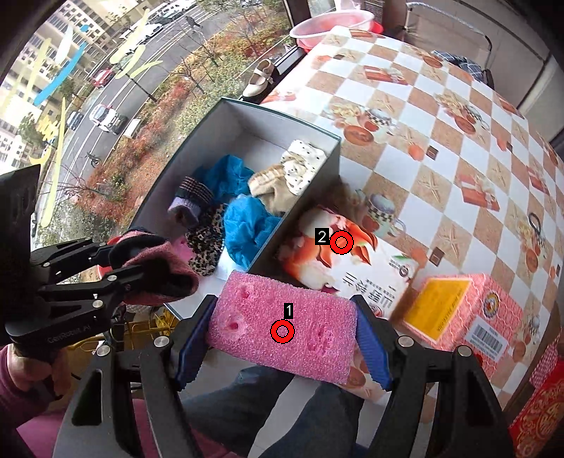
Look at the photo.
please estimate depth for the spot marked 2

around 9.3in

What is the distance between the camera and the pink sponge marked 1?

around 3.7in

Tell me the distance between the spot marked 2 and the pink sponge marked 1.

around 6.4in

